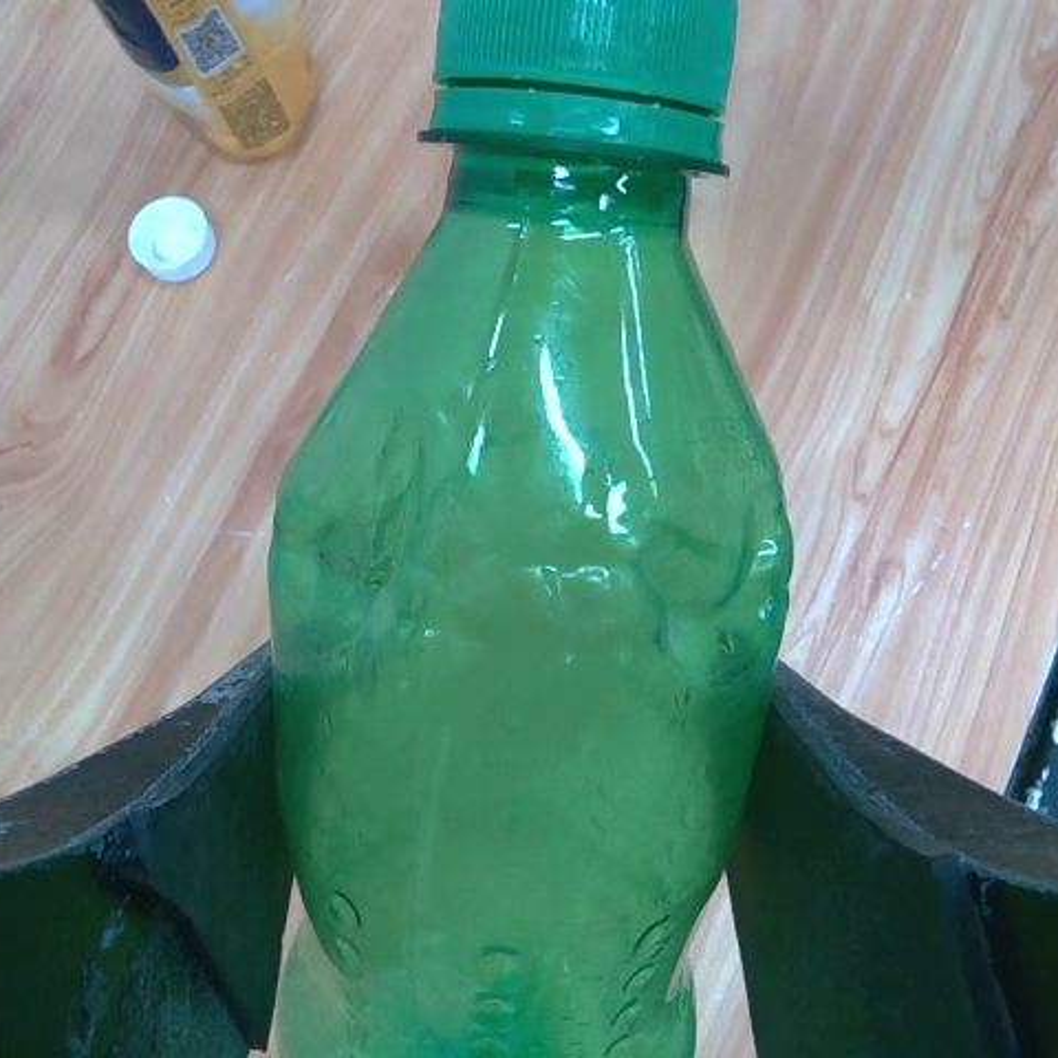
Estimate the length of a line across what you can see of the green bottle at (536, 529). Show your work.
Actual span ≈ 5.6 cm
Opposite edges: (274, 529), (790, 529)
Span in pixels = 790 − 274 = 516 px
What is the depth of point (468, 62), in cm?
8.8
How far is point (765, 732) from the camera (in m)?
0.11
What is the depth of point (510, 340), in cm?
9.4
